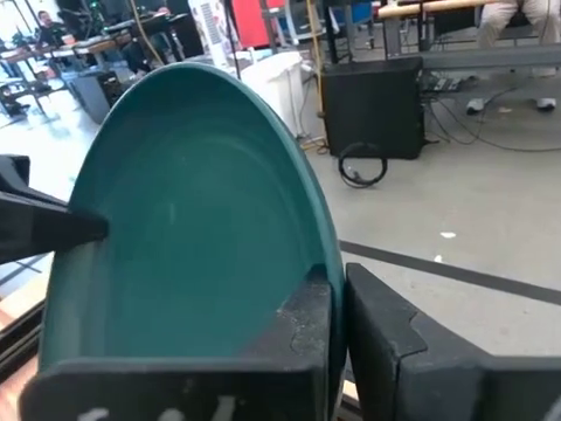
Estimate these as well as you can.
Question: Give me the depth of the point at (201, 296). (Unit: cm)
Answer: 17.4

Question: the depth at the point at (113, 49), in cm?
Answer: 431.1

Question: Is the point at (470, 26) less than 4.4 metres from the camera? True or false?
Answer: True

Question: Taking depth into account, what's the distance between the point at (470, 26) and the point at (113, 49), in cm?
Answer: 362.6

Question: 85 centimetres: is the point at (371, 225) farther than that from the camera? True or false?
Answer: True

